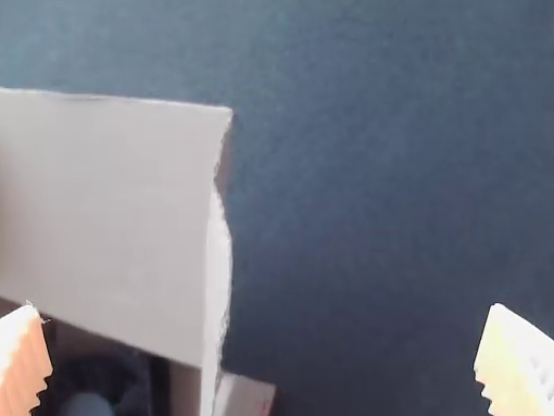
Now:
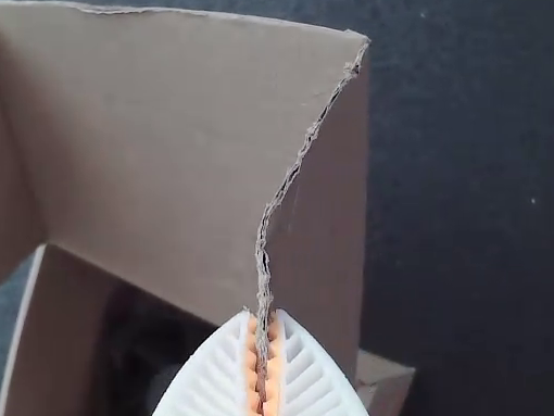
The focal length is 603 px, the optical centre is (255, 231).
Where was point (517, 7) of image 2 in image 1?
[353, 101]
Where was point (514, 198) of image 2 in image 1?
[346, 253]
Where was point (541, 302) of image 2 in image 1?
[374, 331]
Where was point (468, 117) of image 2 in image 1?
[308, 194]
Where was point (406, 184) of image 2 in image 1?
[258, 248]
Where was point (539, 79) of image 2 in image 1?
[368, 158]
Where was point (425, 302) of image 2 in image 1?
[277, 338]
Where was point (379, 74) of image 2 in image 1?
[237, 164]
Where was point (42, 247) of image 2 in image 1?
out of view
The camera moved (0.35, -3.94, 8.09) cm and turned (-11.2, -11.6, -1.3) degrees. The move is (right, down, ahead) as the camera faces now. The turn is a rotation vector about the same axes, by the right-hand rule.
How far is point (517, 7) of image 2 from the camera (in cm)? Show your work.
In image 1: (353, 101)
Lens distortion: too large to triangulate
Depth by eye ≈ 28.8 cm
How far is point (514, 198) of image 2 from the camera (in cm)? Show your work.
In image 1: (346, 253)
Lens distortion: too large to triangulate
Depth by eye ≈ 27.5 cm
